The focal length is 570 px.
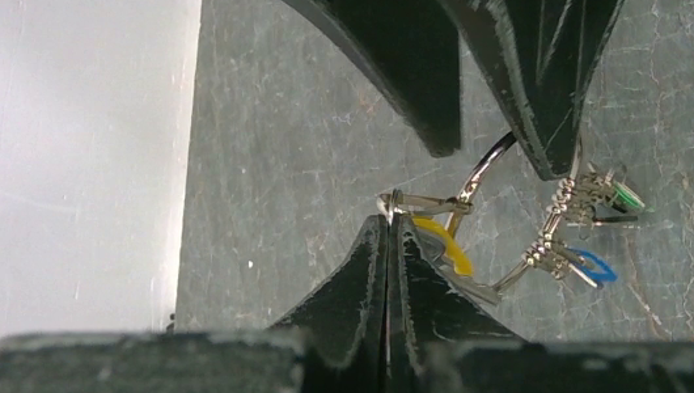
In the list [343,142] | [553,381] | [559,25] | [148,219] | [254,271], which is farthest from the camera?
[148,219]

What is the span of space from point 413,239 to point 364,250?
0.47 inches

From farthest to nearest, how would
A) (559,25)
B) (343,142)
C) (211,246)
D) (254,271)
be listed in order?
(211,246) → (254,271) → (343,142) → (559,25)

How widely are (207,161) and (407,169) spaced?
0.308 m

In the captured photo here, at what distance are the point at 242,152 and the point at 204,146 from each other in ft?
0.268

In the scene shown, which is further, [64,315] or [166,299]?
[166,299]

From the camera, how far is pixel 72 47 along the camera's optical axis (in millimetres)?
637

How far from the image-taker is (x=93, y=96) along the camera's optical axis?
65.6 cm

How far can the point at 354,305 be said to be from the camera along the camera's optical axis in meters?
0.088

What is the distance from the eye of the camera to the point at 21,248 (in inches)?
24.43

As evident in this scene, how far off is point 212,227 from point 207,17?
253 millimetres

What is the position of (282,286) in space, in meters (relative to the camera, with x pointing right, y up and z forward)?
(-0.060, -0.085, 0.555)

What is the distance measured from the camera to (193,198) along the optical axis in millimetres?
689

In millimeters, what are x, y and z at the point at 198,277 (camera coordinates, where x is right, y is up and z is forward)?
(-167, -90, 669)

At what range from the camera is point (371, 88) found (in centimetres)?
47.6

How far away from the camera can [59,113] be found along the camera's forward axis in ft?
2.082

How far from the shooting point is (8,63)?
0.598m

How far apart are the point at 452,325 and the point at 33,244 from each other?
648 mm

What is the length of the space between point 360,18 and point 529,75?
6.0 cm

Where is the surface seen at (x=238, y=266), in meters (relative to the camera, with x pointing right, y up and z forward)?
(-0.111, -0.072, 0.610)

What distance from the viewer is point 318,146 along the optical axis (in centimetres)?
52.4

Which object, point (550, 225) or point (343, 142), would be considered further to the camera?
point (343, 142)

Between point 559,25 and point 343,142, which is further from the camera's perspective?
point 343,142
